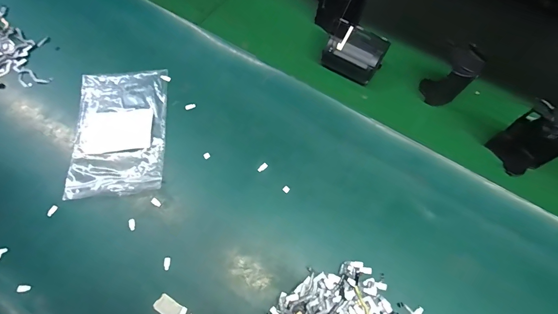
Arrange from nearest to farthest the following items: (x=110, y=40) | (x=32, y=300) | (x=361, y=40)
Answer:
1. (x=32, y=300)
2. (x=361, y=40)
3. (x=110, y=40)

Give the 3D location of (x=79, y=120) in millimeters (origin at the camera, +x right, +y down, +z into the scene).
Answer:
(-227, -42, 366)

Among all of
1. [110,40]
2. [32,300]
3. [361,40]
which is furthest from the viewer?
[110,40]

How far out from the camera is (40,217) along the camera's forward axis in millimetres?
323

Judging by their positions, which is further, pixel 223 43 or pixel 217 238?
pixel 223 43

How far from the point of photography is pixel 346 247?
0.310 meters

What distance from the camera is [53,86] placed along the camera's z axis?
0.391 meters

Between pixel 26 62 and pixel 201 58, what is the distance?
0.218 m

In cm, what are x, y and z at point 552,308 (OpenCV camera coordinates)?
(24.5, 13.6, 28.9)

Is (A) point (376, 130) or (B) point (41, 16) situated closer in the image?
(A) point (376, 130)

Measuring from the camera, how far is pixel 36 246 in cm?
31.5

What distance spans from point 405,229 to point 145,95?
0.322 m

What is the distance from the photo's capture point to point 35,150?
0.355 metres

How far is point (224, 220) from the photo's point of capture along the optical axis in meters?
0.325

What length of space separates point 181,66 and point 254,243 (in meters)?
0.234

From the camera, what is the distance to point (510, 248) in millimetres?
307

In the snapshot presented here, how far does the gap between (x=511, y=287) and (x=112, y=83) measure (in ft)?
1.548

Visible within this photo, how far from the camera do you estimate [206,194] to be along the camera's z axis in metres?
0.334

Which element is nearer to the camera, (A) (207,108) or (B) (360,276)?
(B) (360,276)

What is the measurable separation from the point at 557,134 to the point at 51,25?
0.588 meters

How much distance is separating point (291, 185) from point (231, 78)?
0.151 meters

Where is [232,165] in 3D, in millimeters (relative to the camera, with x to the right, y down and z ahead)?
(-50, 9, 348)

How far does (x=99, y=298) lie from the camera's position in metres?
0.298
